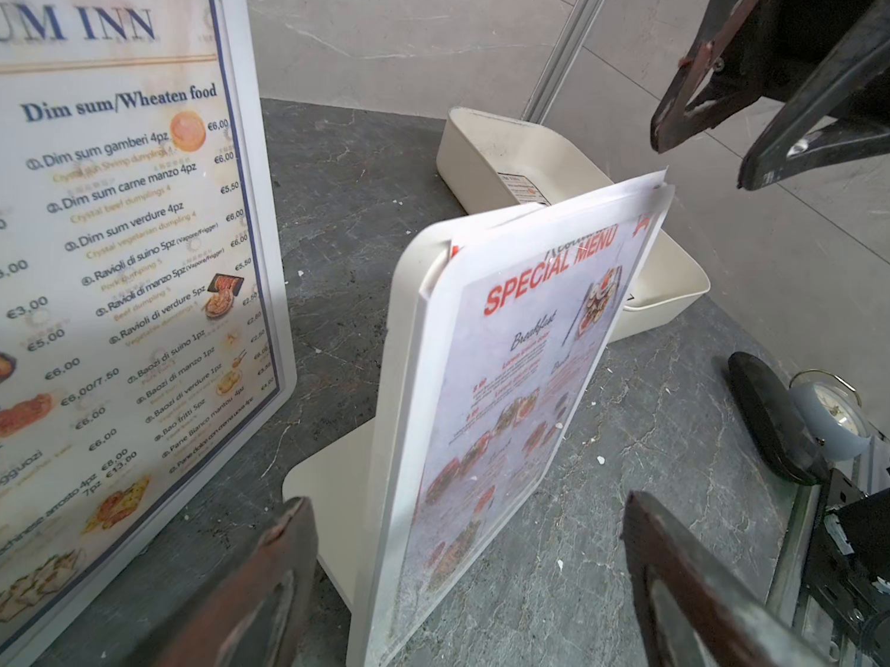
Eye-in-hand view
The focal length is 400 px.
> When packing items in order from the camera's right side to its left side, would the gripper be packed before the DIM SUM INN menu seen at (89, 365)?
yes
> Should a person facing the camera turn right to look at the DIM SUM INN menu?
yes
